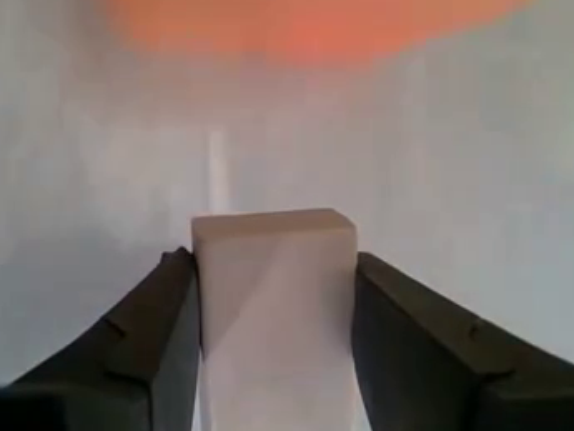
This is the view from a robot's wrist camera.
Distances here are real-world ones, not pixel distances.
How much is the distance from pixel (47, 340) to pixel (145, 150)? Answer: 0.065 metres
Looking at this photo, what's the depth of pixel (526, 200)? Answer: 0.228 metres
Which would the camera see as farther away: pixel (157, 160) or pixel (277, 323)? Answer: Pixel (157, 160)
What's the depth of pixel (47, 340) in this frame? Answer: 0.152 metres
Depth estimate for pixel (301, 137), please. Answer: 0.192 metres
